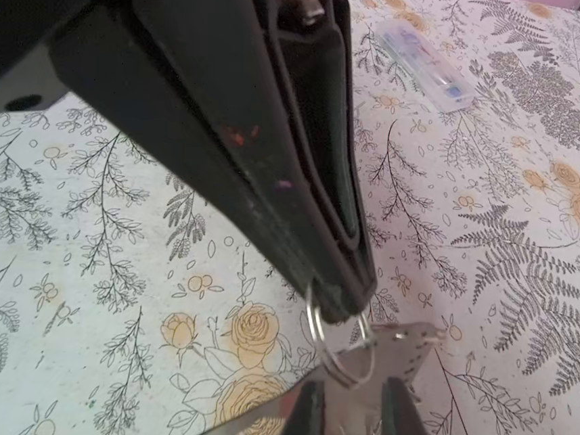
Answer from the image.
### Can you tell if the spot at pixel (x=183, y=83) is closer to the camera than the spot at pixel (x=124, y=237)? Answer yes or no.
yes

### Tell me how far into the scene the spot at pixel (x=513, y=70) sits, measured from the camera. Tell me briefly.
18.8 inches.

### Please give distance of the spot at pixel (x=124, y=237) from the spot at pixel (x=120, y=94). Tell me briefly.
Straight line: 8.3 inches.

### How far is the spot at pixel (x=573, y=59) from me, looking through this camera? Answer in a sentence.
It's 20.5 inches away.

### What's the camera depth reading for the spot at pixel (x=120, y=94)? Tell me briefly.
3.7 inches from the camera.

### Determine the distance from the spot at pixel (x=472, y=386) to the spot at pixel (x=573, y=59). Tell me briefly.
~18.0 inches

